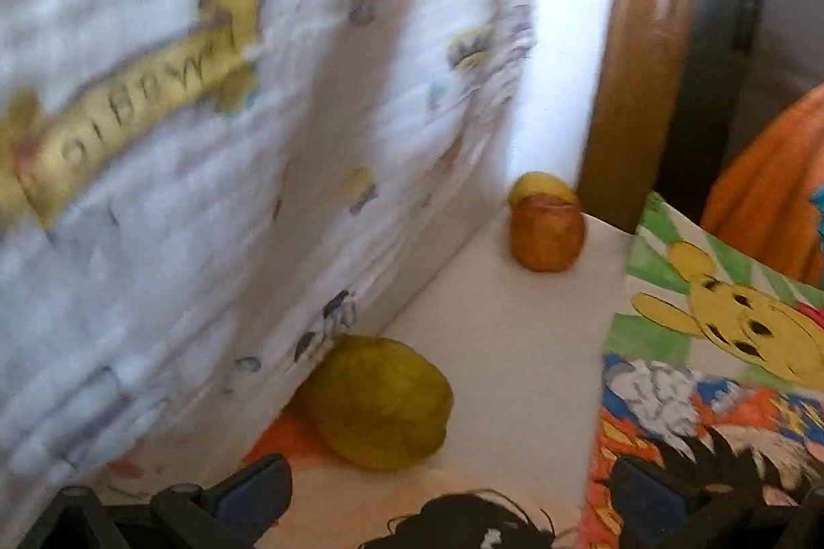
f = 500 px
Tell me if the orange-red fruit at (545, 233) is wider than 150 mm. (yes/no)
no
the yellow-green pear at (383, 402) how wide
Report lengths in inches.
2.3
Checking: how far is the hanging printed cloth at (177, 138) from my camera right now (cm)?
8.0
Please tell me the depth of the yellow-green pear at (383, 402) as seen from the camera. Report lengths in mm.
194
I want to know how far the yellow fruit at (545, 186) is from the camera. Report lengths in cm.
41.3
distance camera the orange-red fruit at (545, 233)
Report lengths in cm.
36.6
